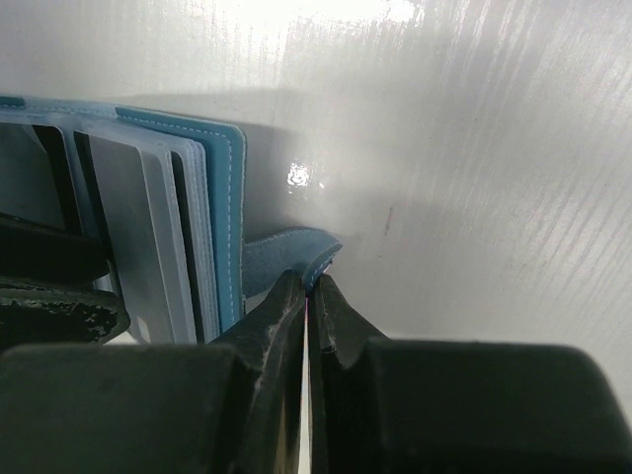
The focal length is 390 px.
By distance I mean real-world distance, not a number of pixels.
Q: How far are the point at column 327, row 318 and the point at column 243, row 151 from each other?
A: Approx. 0.072 meters
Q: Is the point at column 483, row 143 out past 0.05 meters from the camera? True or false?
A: True
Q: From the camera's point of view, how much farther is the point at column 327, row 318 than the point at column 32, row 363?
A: Approx. 0.063 meters
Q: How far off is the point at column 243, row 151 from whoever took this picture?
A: Approx. 0.137 meters
